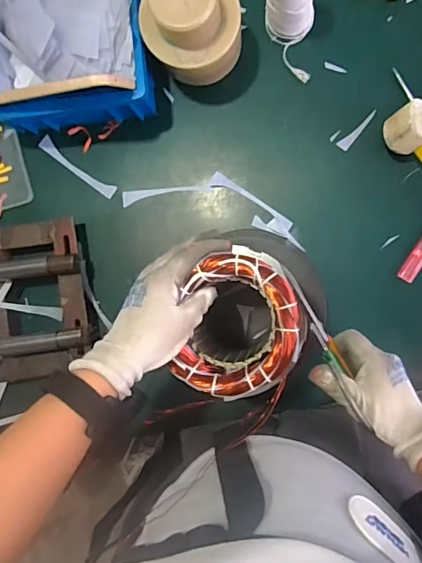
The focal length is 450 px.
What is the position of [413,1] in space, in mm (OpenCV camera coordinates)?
(257, -354, 548)

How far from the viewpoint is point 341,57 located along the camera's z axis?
0.566 metres

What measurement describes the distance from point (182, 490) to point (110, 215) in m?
0.367

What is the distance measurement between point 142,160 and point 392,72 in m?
0.341

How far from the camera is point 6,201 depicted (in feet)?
2.125

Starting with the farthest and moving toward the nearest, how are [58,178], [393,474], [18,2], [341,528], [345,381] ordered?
[58,178], [18,2], [393,474], [345,381], [341,528]

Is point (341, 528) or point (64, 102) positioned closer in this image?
point (341, 528)

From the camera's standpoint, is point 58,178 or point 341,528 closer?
point 341,528

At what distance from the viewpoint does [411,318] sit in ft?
1.822

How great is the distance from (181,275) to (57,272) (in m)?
0.231

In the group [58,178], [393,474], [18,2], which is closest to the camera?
[393,474]

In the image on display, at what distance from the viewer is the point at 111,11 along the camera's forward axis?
53.6 centimetres

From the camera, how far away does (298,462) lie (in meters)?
0.393

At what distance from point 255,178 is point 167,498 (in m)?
0.387

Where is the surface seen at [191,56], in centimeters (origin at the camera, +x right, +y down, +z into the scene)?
(-1.9, -24.9, 51.0)

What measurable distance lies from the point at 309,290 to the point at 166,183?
0.778 feet

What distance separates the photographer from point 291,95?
1.901 feet

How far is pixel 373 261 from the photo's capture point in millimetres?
564

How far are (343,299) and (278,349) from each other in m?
0.195

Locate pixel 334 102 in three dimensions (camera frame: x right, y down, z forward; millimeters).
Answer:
(161, -230, 569)

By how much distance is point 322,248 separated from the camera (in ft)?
1.896

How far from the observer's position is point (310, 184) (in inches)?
22.82
